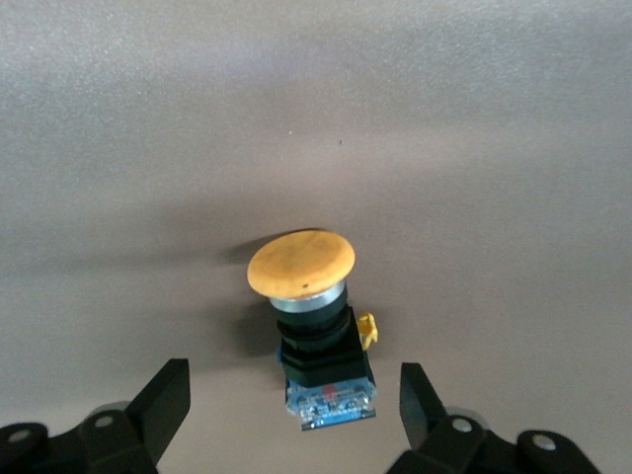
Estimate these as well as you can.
[INFO] distance between the spot at pixel (36, 189) and the spot at pixel (435, 422) (centimetres): 16
[INFO] viewer distance to the spot at pixel (448, 438) (centimetres): 10
[INFO] depth at the spot at pixel (373, 193) (centimetres): 14
[INFO] farther from camera (the spot at pixel (151, 318) vs the spot at pixel (103, 86)): spot at pixel (151, 318)
[INFO] proximity winner the spot at pixel (435, 422) vs the spot at pixel (335, 410): spot at pixel (435, 422)
[INFO] the spot at pixel (36, 189) depth value (centimetres): 14
[INFO] direct distance the spot at pixel (448, 438)–the spot at pixel (335, 410) (centimetres): 6
